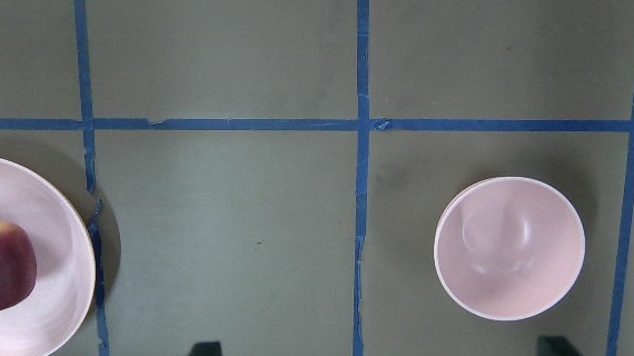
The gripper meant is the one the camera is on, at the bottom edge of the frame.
my fingertips and the bowl seen at [509, 238], less than 210 mm apart? (Y/N)
N

How big is the sideways gap from the hand to the apple, and which way?
286 mm to the left

Work out how far the apple is from the camera's viewpoint.
roughly 424 mm

